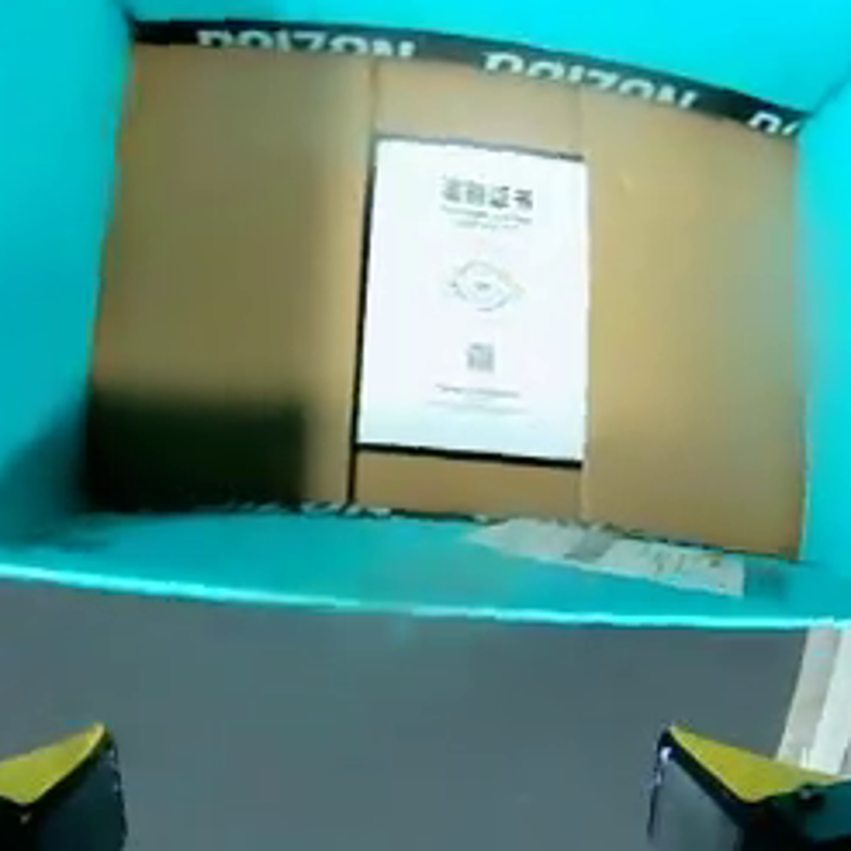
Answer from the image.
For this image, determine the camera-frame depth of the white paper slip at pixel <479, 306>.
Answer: The white paper slip at pixel <479, 306> sits about 35.7 centimeters away.
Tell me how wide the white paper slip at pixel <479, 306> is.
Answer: Maybe 11.4 centimeters.
